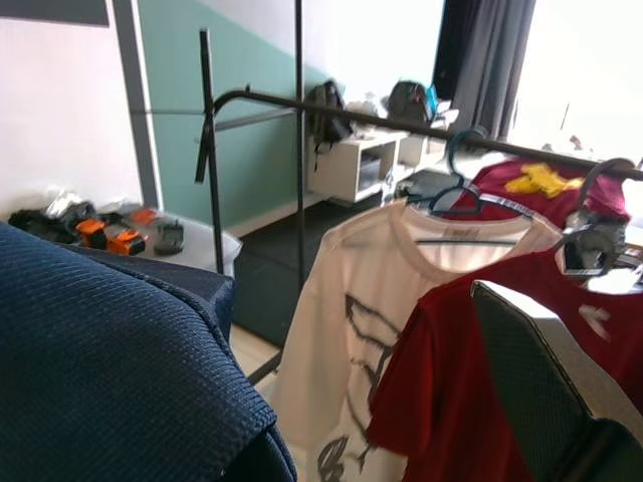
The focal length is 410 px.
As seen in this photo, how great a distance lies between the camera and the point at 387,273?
19.70 inches

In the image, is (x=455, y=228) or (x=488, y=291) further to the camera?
(x=455, y=228)

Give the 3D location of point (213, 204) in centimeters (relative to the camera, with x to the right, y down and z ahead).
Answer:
(-22.0, -6.4, 84.6)

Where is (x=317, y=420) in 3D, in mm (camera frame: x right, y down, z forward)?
(-2, 252, 556)

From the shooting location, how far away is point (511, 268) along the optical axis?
419mm

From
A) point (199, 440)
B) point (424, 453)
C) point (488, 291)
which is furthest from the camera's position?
point (424, 453)

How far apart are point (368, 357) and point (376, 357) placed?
0.01m

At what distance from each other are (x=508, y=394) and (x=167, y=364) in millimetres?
73

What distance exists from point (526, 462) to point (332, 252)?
1.370 feet

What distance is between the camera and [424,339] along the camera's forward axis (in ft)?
1.44

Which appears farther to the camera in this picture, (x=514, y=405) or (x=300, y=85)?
(x=300, y=85)

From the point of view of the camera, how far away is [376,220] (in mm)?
493

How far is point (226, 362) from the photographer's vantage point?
80 mm

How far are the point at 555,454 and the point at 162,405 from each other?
0.07 m

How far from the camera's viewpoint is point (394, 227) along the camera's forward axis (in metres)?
0.49

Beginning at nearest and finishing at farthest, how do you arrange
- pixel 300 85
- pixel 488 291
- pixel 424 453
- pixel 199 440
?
pixel 199 440, pixel 488 291, pixel 424 453, pixel 300 85

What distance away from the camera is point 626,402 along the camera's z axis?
0.07 metres

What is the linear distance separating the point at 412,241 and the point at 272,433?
430 mm

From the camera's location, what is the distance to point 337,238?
0.50 meters

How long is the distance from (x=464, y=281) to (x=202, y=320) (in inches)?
15.37

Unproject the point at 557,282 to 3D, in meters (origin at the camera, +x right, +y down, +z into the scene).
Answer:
(0.240, 0.048, 0.410)

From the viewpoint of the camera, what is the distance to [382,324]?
1.673 feet

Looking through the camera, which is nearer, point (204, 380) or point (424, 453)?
point (204, 380)
